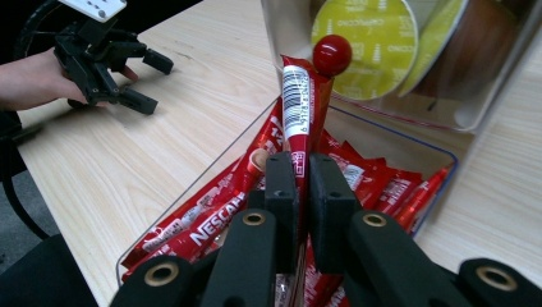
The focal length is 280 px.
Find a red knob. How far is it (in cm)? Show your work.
Location: (331, 54)
Edges: (318, 42), (344, 68)
Size in pixels = √((344 − 318)² + (68 − 42)²) = 37 px
True size ≈ 1.6 cm
Depth = focal length × true size ÷ size in pixels = 280 × 1.6 ÷ 37 = 12.1 cm
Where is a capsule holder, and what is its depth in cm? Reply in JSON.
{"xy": [462, 77], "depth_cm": 11.0}
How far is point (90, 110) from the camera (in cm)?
39.3
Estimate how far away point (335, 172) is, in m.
0.086
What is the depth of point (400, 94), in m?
0.131
